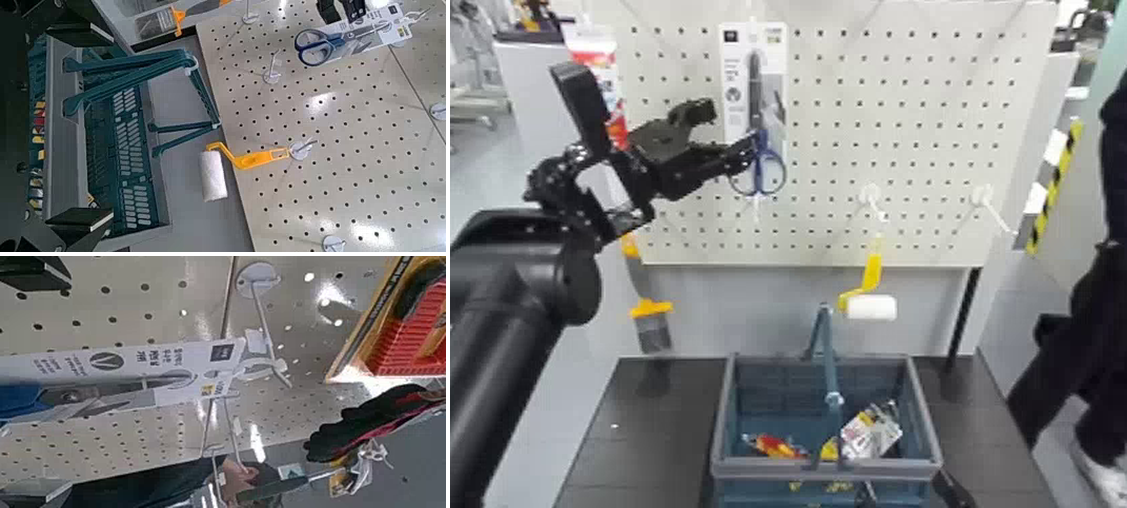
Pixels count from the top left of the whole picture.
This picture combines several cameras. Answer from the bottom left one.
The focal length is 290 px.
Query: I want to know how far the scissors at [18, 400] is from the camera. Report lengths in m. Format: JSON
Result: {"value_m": 0.148}
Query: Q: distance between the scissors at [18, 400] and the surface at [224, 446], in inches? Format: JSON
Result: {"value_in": 15.8}
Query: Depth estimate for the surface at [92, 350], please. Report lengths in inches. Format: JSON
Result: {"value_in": 5.4}
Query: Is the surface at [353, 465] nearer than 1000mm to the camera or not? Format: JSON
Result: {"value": true}
